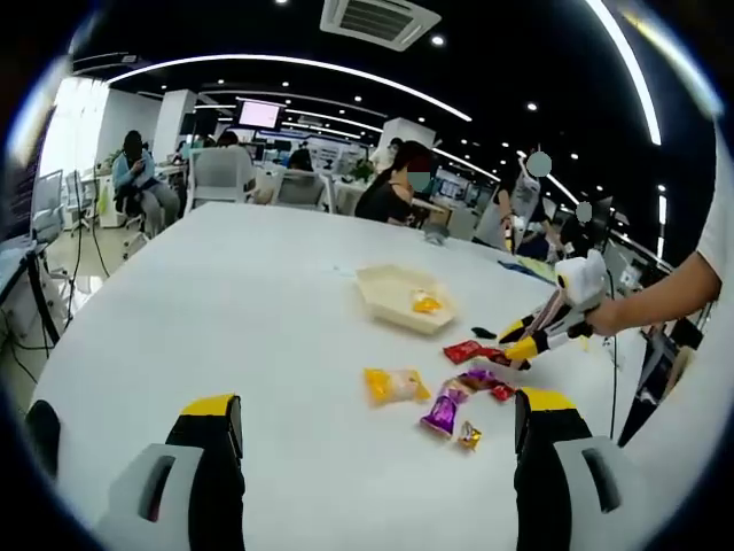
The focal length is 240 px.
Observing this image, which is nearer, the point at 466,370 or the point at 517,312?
the point at 466,370

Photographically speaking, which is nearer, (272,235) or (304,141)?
(272,235)

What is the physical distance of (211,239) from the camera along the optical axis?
510 millimetres

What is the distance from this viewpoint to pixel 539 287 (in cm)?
89.8

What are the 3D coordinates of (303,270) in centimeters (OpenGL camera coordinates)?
(-14.5, 2.4, -48.8)

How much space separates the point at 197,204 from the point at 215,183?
21.6 cm

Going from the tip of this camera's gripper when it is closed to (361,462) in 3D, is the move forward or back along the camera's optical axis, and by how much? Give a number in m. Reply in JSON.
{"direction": "forward", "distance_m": 0.051}

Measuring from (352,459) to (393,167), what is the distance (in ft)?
4.308

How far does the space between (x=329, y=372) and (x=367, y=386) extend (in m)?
0.047

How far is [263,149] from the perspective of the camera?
7.518 ft

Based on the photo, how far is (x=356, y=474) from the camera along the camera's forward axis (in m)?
0.162

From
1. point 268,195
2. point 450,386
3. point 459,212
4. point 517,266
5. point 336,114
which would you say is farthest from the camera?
point 336,114

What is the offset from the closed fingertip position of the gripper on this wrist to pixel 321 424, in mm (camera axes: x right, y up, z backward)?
(-48, -87, -79)

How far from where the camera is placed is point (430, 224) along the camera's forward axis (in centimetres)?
102.8

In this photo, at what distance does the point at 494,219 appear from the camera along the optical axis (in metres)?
1.414

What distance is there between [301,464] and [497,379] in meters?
0.274

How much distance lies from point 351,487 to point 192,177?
1953 mm

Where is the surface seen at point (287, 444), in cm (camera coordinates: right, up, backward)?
(-7.7, -14.5, -17.2)

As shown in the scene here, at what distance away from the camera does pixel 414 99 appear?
387.7 cm

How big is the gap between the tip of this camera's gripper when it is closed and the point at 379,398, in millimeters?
139

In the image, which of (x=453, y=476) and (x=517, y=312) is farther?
(x=517, y=312)

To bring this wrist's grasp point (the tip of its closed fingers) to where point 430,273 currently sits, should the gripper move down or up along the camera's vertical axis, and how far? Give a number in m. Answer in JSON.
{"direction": "up", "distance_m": 0.073}

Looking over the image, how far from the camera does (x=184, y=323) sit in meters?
0.254

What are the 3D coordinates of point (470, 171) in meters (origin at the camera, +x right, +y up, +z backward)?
(2.357, 2.674, -5.144)

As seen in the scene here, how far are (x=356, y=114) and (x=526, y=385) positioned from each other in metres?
6.577

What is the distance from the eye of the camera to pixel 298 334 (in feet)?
1.026

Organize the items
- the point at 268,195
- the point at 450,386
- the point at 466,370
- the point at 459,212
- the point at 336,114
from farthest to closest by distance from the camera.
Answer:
the point at 336,114 → the point at 459,212 → the point at 268,195 → the point at 466,370 → the point at 450,386
